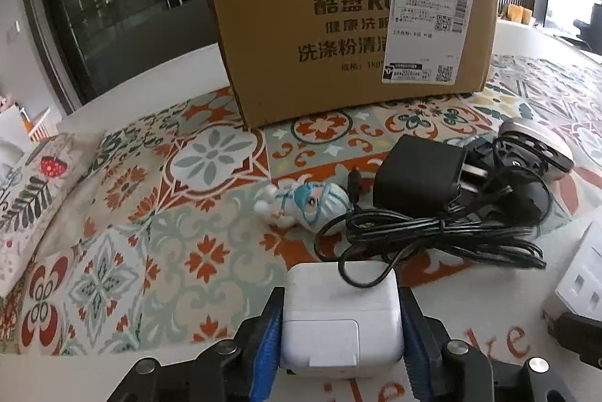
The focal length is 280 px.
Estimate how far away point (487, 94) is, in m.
0.25
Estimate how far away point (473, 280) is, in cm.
13.1
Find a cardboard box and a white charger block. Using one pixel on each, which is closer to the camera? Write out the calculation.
Cardboard box: pixel (294, 2), depth ≈ 14.3 cm
White charger block: pixel (340, 331), depth ≈ 9.3 cm
Comparison: 9.3 < 14.3
Answer: white charger block
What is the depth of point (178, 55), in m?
0.48
